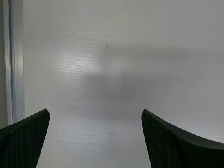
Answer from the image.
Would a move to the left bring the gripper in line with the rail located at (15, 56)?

yes

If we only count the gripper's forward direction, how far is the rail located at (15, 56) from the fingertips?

16.2 centimetres from the fingertips.

